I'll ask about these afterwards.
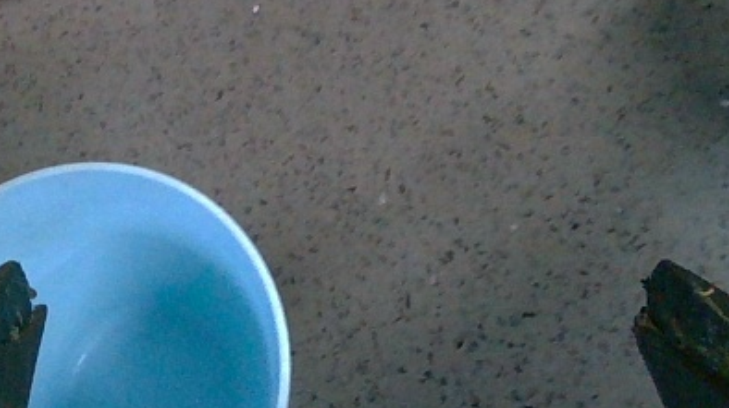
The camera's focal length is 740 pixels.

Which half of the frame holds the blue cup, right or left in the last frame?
Left

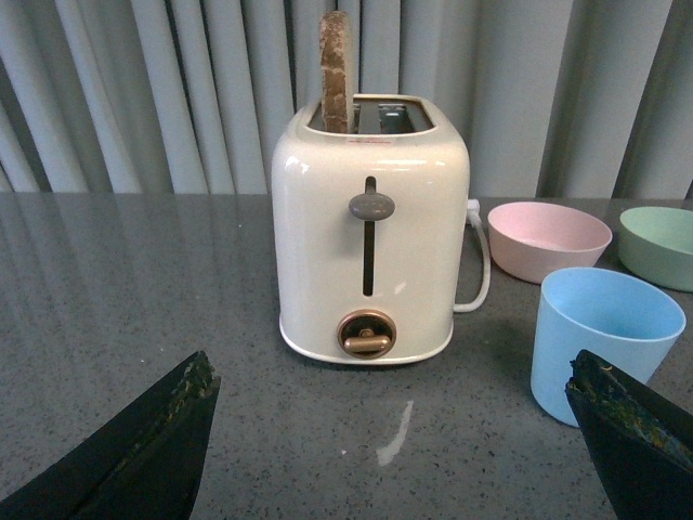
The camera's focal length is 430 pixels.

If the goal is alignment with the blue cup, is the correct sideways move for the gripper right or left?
Right

